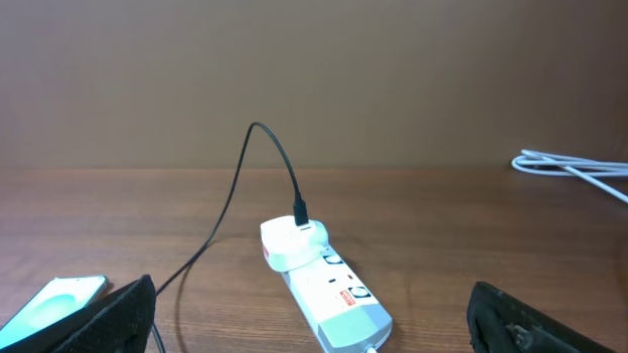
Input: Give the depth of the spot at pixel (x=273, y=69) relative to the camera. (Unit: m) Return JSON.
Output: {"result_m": 0.580}
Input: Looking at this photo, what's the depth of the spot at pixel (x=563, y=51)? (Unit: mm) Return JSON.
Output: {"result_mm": 528}
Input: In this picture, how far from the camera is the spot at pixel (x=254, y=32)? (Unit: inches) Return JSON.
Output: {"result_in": 21.8}
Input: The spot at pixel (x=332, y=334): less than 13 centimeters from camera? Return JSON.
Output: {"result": false}
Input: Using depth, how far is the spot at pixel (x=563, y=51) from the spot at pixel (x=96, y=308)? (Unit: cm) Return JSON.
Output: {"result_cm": 68.4}
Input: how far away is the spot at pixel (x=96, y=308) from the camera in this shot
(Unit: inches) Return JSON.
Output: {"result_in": 2.8}
